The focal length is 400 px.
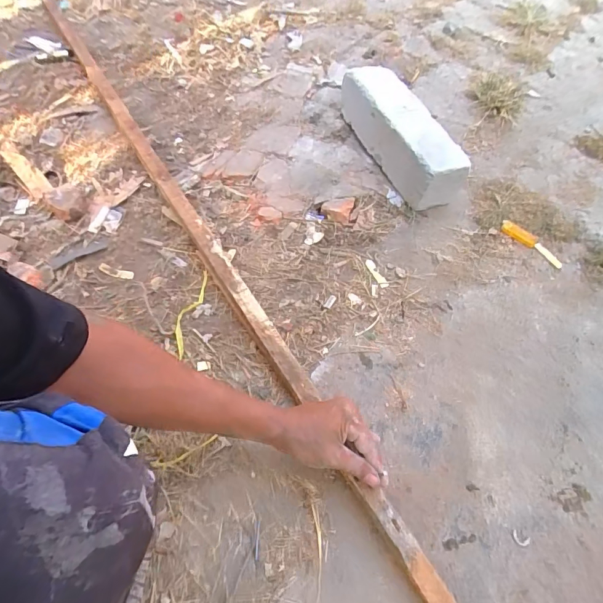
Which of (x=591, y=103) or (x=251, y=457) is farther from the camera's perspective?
(x=591, y=103)

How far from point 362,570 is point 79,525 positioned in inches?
15.41

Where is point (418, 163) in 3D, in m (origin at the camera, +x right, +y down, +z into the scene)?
(0.204, -0.239, 0.700)

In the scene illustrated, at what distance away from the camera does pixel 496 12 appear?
121.7cm

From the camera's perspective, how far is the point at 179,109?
2.913ft

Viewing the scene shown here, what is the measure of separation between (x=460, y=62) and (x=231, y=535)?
117.0cm

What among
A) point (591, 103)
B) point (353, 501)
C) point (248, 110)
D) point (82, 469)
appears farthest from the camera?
point (591, 103)

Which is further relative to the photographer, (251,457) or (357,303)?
(357,303)

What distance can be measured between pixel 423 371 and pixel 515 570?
0.855ft

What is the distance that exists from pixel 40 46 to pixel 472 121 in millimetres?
1050

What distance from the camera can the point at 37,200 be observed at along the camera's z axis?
75.2cm

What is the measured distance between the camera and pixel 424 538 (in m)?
0.496

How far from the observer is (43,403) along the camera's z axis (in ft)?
0.815

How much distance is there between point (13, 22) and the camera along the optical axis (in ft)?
3.356

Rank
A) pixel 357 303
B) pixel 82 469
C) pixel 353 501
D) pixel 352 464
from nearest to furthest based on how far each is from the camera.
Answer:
pixel 82 469 < pixel 352 464 < pixel 353 501 < pixel 357 303

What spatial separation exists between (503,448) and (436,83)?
0.875 m

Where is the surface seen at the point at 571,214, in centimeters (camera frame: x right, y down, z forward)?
(53.7, -17.3, 80.2)

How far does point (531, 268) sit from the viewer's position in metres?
0.727

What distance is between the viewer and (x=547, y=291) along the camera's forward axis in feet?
2.309

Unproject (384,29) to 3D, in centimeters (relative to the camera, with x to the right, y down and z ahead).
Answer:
(22.6, -74.2, 109.8)

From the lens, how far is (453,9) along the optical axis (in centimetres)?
118.5

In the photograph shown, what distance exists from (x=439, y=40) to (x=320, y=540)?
1.214 m

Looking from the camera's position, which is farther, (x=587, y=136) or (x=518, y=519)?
(x=587, y=136)
